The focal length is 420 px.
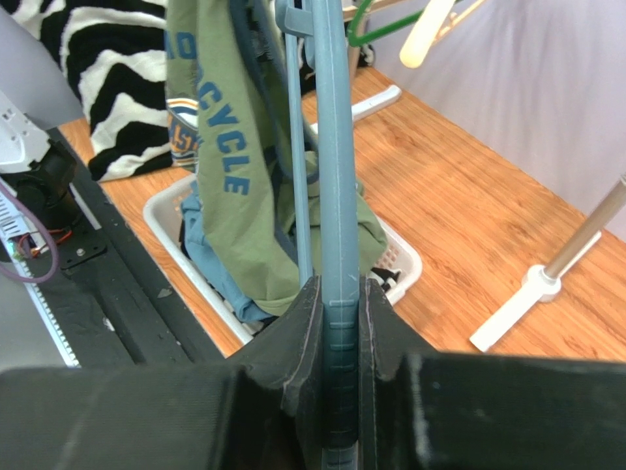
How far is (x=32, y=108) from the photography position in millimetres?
874

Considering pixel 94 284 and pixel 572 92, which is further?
pixel 572 92

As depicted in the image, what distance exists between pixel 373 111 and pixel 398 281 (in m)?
0.505

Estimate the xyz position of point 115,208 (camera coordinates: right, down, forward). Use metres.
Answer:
(-0.341, -0.046, 0.751)

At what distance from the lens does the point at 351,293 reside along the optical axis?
115mm

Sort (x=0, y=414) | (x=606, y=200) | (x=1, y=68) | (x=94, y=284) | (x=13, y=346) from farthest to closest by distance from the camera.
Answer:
(x=1, y=68)
(x=94, y=284)
(x=13, y=346)
(x=606, y=200)
(x=0, y=414)

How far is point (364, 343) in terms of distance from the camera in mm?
85

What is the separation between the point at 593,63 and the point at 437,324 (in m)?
0.509

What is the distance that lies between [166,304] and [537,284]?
593 millimetres

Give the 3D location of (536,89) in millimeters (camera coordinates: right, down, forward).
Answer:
(425, -276, 765)

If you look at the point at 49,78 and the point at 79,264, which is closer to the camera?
the point at 79,264

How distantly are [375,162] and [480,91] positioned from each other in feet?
0.890

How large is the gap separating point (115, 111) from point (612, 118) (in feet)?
2.840

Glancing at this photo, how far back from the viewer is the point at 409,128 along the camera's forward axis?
3.060 ft

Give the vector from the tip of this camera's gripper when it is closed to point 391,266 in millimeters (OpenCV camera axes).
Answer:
(109, 30, 471)

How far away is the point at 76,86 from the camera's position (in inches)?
30.98

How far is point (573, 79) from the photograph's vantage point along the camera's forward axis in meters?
0.705

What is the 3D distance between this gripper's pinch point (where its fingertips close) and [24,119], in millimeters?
597

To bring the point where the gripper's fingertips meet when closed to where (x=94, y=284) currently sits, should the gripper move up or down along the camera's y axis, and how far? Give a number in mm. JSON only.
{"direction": "down", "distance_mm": 58}

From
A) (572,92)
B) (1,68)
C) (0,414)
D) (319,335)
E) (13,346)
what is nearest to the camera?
(0,414)

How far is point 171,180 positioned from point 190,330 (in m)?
0.304

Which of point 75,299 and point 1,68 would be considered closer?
point 75,299

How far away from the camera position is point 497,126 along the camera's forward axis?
87.2 cm

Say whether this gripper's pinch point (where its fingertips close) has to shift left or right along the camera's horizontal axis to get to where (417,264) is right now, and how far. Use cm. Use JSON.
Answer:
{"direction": "right", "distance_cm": 13.9}

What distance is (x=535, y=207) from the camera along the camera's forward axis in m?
0.808

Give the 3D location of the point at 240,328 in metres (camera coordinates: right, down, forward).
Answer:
(-0.087, 0.114, 0.524)

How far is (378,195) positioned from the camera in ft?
2.633
